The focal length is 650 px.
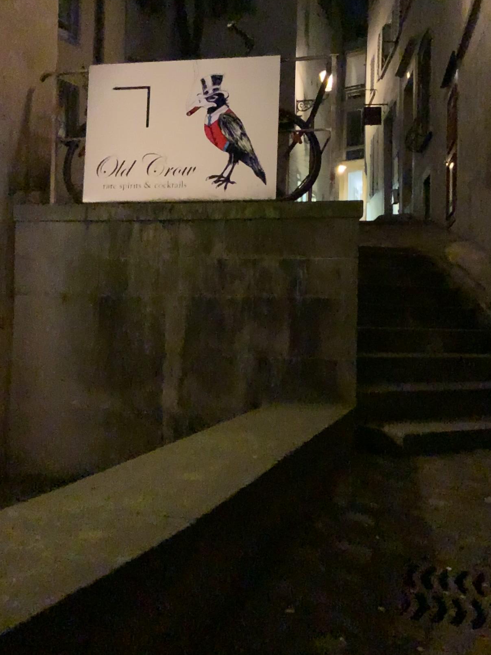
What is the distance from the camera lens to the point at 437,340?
4963 millimetres

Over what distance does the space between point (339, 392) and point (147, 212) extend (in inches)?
63.4

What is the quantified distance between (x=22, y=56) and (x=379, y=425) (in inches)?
127

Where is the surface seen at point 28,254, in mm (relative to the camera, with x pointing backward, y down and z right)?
(-4135, -460, -1376)

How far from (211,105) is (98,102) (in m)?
0.75

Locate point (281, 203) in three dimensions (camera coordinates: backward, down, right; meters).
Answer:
(-3.91, -0.75, 0.22)

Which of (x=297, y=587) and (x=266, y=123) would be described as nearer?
(x=297, y=587)

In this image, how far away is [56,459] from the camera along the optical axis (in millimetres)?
4102

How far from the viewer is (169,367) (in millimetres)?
3981

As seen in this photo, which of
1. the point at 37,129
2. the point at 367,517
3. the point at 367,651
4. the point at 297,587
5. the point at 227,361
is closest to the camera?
the point at 367,651

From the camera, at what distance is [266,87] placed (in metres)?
3.93

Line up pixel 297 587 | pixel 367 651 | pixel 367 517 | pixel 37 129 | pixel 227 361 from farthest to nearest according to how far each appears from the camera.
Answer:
pixel 37 129 > pixel 227 361 > pixel 367 517 > pixel 297 587 > pixel 367 651

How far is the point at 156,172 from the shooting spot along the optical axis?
4.05m

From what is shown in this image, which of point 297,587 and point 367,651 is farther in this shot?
point 297,587

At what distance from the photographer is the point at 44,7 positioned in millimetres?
4363

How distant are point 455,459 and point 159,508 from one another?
2241 millimetres

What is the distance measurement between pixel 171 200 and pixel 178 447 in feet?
6.70

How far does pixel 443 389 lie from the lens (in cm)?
443

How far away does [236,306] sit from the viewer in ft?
12.8

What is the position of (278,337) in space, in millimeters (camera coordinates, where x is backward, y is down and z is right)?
(-3847, 58, 198)

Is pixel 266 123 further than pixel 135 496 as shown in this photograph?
Yes

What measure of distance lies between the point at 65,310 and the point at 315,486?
2.11 metres

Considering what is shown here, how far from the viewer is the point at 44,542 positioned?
1357 millimetres
